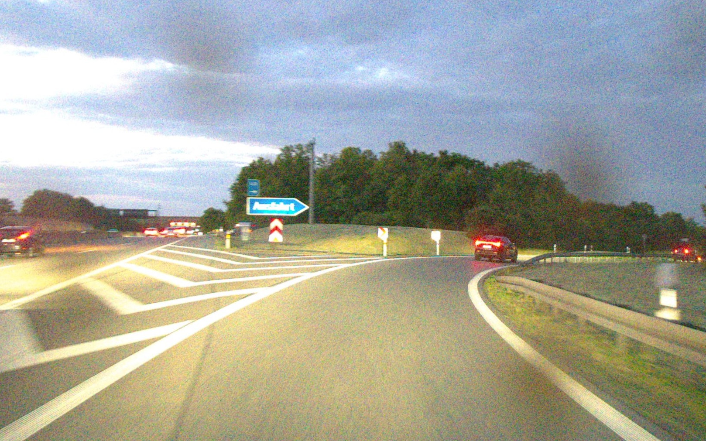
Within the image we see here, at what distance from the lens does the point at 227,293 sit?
1473cm

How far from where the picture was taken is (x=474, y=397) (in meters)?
6.61

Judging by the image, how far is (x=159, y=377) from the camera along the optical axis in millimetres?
6860

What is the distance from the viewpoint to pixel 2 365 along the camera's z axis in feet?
24.5

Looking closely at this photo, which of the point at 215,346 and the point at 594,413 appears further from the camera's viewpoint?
the point at 215,346

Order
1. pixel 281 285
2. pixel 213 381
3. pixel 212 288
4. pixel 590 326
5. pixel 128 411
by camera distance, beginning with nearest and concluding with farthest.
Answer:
1. pixel 128 411
2. pixel 213 381
3. pixel 590 326
4. pixel 212 288
5. pixel 281 285

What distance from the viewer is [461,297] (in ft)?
56.6

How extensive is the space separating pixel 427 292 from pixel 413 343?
8476mm

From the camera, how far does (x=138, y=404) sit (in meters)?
5.91

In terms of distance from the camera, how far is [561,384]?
729 cm

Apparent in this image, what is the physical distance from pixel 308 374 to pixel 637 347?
538 centimetres

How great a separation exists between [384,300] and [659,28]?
893cm

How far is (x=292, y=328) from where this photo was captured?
10.4 metres

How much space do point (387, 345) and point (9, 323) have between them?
5.83 meters

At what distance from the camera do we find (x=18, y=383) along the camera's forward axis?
6757 millimetres

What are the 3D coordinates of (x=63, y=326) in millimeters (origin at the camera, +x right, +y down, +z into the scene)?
(-4248, 1476, 10340)

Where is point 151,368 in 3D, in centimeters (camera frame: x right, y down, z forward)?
(-210, 147, 734)

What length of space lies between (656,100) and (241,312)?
7.22m

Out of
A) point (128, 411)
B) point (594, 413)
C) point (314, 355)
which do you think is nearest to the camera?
point (128, 411)

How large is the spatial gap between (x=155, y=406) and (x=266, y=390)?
1037 mm

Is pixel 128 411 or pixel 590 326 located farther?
pixel 590 326

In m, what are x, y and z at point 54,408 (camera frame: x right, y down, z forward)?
(-2.44, 1.46, 5.73)

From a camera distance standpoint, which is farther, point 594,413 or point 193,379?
point 193,379
